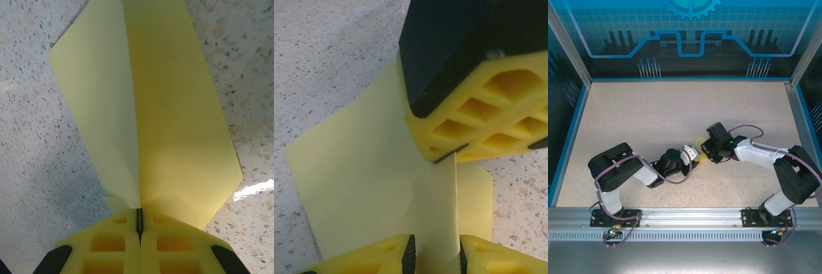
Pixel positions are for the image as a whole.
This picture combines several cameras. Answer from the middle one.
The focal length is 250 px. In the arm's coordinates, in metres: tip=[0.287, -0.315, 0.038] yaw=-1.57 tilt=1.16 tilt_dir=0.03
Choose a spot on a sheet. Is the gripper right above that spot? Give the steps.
Sheet: pixel (366, 187)
Spot straight below the gripper: (434, 247)
Offset right in the picture ≈ -0.039 m
Offset up in the picture ≈ 0.040 m
Picture right, in the arm's axes = (cos(yaw), sin(yaw)) = (cos(-1.57), sin(-1.57)) = (0.001, -1.000)
Picture up, in the arm's axes = (-sin(yaw), cos(yaw)) = (1.000, 0.001)
Move = offset right × picture right + offset up × picture up = -0.039 × (0.001, -1.000) + 0.040 × (1.000, 0.001) = (0.040, 0.039) m
New position = tip + move = (0.287, -0.315) + (0.040, 0.039) = (0.327, -0.276) m
Distance to move = √(0.040² + 0.039²) = 0.056 m
Lined up (within 0.02 m)? 0.056 ≥ 0.02, so no
